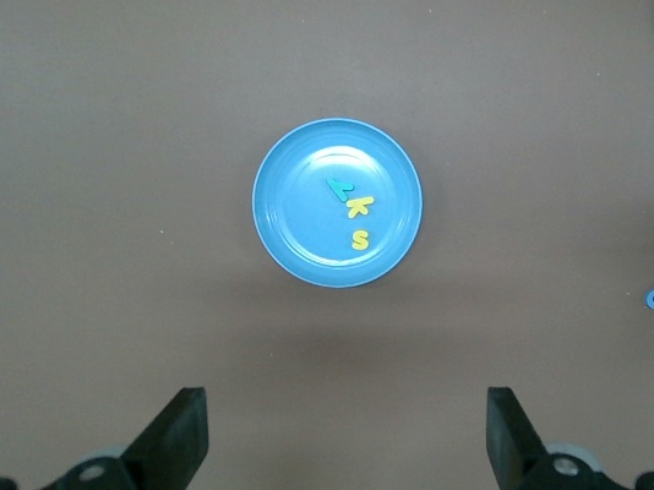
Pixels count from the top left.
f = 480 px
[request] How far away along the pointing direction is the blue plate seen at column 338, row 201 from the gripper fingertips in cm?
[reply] 41.1 cm more.
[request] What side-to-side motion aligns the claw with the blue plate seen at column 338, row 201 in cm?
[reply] From here, 3.8 cm to the left.
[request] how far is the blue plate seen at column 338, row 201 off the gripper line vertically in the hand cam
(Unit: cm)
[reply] Should be 4.7 cm up.
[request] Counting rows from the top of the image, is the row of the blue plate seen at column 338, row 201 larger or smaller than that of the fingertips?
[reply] The row number is smaller for the blue plate seen at column 338, row 201.
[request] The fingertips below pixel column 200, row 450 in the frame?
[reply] No.
